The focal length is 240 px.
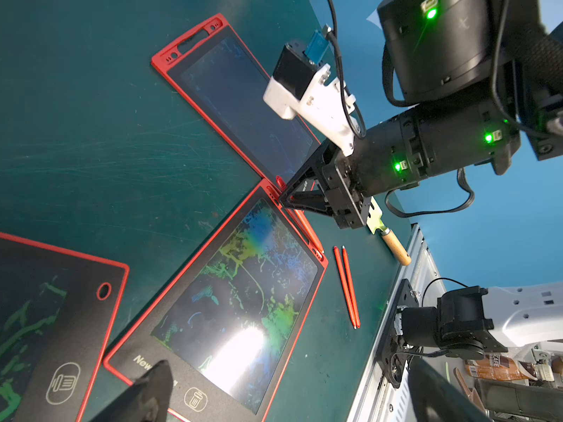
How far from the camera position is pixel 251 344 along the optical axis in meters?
0.220

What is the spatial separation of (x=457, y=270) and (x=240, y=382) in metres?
0.661

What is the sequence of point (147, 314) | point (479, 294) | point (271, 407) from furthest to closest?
point (479, 294) > point (271, 407) > point (147, 314)

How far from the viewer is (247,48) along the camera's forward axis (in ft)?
1.085

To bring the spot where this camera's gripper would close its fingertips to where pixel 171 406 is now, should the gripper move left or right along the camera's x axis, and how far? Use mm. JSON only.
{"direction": "left", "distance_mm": 84}

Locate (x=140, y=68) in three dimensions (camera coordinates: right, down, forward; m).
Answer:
(-0.125, -0.118, 0.226)

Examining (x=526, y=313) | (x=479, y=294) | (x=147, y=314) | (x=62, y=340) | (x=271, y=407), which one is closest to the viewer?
(x=62, y=340)

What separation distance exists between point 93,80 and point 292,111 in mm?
158

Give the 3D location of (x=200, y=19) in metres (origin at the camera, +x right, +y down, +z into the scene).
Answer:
(-0.093, -0.205, 0.291)

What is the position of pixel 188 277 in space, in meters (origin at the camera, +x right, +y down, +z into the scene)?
(-0.079, 0.054, 0.201)

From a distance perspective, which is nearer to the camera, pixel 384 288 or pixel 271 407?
pixel 271 407

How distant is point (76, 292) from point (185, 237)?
0.257 ft

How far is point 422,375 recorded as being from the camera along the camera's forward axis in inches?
3.03

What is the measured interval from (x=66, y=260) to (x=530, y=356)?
911 millimetres

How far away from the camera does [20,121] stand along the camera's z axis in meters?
0.163

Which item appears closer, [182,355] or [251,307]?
[182,355]

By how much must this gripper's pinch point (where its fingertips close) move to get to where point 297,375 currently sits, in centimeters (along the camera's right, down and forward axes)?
(1.3, 11.0, 15.3)

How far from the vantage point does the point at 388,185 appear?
0.205 m

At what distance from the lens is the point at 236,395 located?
0.199 metres

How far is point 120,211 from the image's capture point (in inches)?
7.22

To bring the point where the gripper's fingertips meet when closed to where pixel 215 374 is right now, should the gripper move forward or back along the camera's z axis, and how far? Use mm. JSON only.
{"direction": "forward", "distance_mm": 101}

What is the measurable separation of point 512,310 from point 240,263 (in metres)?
0.358

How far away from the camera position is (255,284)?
24.1cm

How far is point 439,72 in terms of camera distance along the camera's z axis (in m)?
0.143

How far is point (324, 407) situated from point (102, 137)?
33.1cm

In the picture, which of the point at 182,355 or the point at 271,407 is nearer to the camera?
the point at 182,355

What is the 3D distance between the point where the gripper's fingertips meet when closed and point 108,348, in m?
0.138
